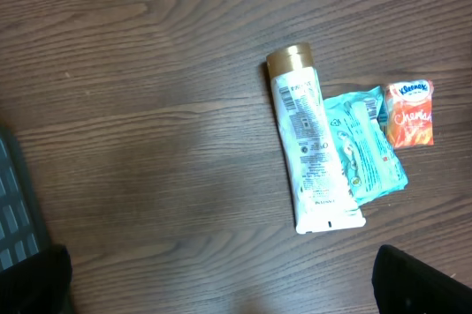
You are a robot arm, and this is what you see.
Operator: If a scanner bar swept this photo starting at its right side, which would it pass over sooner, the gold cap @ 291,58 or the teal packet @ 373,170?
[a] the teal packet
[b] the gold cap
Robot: a
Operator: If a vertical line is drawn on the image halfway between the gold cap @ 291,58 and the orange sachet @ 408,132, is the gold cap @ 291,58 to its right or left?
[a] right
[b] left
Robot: b
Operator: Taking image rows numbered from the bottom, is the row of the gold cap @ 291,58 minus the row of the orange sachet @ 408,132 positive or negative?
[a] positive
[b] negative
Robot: a
